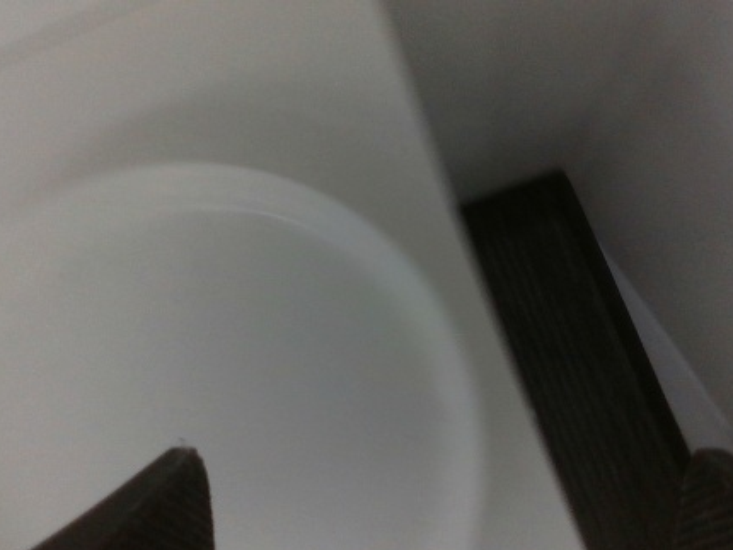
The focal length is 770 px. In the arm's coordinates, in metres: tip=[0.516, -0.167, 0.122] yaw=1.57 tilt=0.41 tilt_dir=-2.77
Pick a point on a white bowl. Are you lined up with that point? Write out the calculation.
White bowl: pixel (162, 392)
Spot straight below the gripper: (485, 414)
Gap right in the picture ≈ -0.109 m
Gap up in the picture ≈ 0.004 m
Picture right, in the arm's axes = (cos(yaw), sin(yaw)) = (cos(1.57), sin(1.57)) = (0.001, 1.000)
Picture up, in the arm's axes = (-sin(yaw), cos(yaw)) = (-1.000, 0.001)
Move = gap right * picture right + gap up * picture up = -0.109 * (0.001, 1.000) + 0.004 * (-1.000, 0.001) = (-0.004, -0.109) m
New position = tip + move = (0.516, -0.167) + (-0.004, -0.109) = (0.512, -0.276) m
Distance to move = sqrt((-0.004)^2 + (-0.109)^2) = 0.109 m
Lined up (within 0.02 m)? 0.109 >= 0.02, so no
